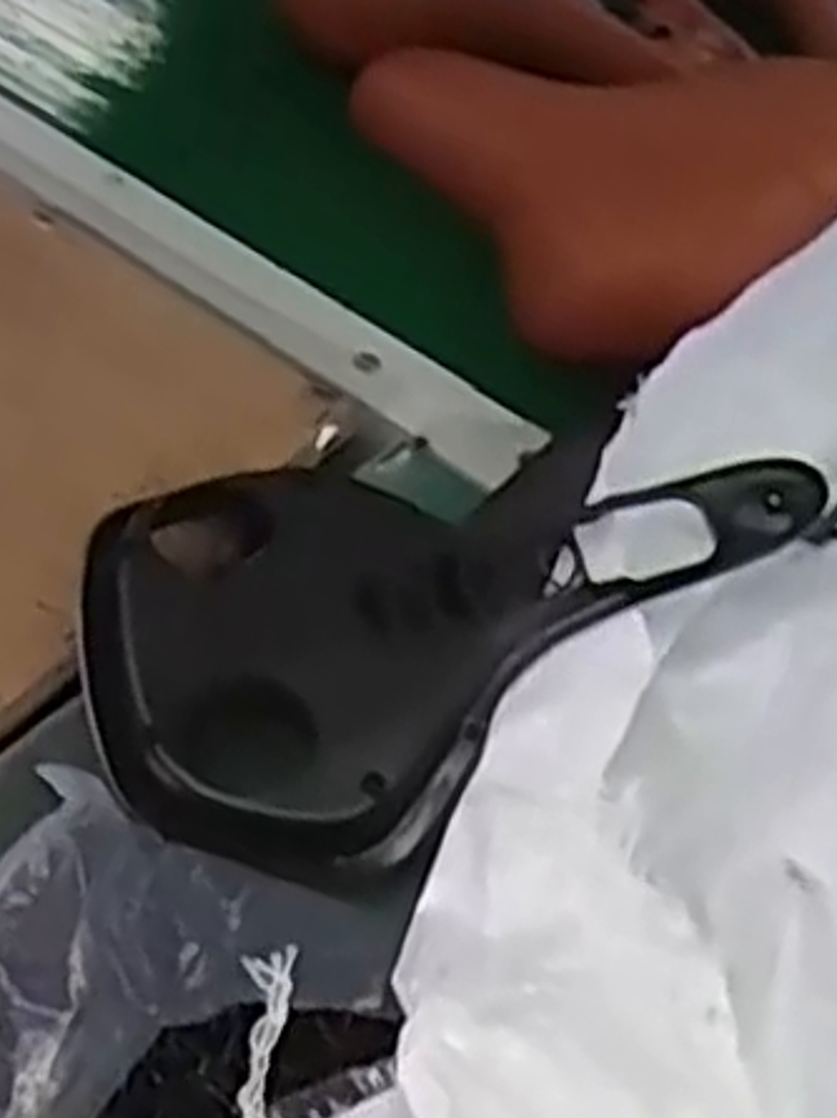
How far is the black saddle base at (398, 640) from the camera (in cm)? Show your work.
Opposite edges: (95, 527), (824, 513)
Physical size ≈ 25.5 cm
Size in pixels = sqrt((824 - 95)^2 + (527 - 513)^2) = 729 px
Focal length ≈ 1540 px
Depth = focal length * physical size / size in pixels = 1540 * 25.5 / 729 = 53.9 cm
